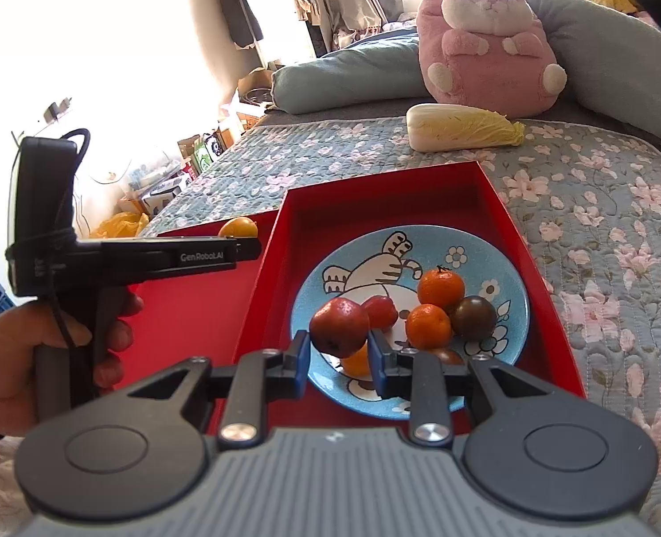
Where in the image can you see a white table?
I can't see the white table here.

